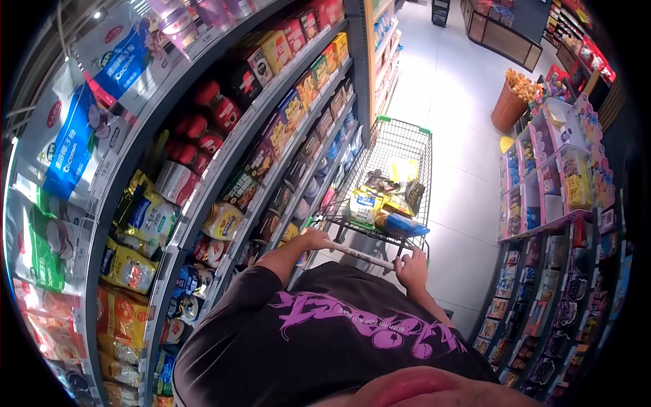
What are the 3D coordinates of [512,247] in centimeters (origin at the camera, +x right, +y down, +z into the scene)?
(161.0, 46.3, 114.3)

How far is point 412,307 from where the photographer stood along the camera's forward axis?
0.332 m

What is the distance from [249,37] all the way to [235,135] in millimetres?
377

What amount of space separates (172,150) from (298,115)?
21.32 inches

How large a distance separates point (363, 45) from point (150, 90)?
1.058m

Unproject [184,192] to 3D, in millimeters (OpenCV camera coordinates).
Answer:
(-365, 3, 481)

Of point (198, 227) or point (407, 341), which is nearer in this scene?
point (407, 341)

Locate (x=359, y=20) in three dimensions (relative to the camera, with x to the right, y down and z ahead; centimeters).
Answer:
(20.3, -88.3, 80.1)

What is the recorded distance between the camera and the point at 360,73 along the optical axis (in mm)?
1150

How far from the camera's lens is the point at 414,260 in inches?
27.33

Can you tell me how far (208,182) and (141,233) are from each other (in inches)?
10.47

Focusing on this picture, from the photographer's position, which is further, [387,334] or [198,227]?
[198,227]

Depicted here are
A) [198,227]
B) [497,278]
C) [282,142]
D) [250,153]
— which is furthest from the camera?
[497,278]

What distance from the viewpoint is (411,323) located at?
281 mm

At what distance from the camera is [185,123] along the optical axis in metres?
0.475

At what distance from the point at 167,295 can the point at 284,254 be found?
427mm

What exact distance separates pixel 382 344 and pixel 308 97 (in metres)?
0.915

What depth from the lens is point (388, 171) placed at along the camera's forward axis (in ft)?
4.465

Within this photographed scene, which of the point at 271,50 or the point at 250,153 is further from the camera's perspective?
the point at 250,153

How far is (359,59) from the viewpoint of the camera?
1048mm

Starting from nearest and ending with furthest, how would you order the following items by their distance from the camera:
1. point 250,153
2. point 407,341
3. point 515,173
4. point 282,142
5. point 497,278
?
point 407,341, point 250,153, point 282,142, point 497,278, point 515,173

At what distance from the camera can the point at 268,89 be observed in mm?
606

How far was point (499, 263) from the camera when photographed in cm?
124.0
